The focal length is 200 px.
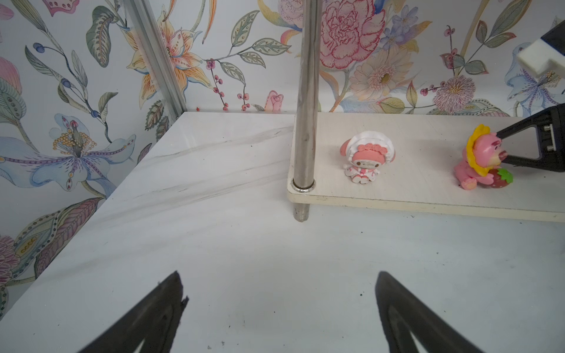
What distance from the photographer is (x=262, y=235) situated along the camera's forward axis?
0.278 meters

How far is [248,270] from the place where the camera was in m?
0.246

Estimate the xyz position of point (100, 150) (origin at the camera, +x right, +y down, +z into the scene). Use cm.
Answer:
(-34.5, -3.8, 38.1)

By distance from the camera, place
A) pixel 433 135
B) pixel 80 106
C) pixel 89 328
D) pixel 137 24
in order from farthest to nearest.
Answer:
1. pixel 137 24
2. pixel 80 106
3. pixel 433 135
4. pixel 89 328

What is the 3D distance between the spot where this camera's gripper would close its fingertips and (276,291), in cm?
15.5

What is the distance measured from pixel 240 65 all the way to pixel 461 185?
49.0cm

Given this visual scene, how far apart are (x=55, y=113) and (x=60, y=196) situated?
0.125 m

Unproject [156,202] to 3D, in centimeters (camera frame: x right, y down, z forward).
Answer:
(-20.3, 4.7, 32.5)

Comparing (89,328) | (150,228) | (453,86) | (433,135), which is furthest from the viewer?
(453,86)

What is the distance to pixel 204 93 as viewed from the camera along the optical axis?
0.557 meters

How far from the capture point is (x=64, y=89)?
318 millimetres

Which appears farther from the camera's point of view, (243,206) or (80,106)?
(80,106)

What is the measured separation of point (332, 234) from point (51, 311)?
0.340 m

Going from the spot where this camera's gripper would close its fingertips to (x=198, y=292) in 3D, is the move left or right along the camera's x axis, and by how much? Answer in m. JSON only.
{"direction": "left", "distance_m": 0.095}

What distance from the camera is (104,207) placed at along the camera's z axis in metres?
0.321

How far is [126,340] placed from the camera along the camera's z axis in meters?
0.062

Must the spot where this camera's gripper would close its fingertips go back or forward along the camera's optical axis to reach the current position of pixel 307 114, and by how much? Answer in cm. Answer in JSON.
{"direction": "forward", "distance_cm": 8.8}

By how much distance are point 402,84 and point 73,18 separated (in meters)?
0.665

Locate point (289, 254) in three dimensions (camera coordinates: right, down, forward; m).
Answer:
(0.012, 0.101, 0.257)

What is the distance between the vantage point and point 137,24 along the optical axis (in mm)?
432

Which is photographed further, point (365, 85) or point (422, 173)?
point (365, 85)

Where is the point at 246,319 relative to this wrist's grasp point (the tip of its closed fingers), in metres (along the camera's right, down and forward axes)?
(-0.036, 0.097, 0.115)

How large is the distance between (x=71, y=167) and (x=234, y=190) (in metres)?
0.276

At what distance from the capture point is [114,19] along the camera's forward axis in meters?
0.391

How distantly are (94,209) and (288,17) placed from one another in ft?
1.757

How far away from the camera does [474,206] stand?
219mm

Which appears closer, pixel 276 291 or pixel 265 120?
pixel 276 291
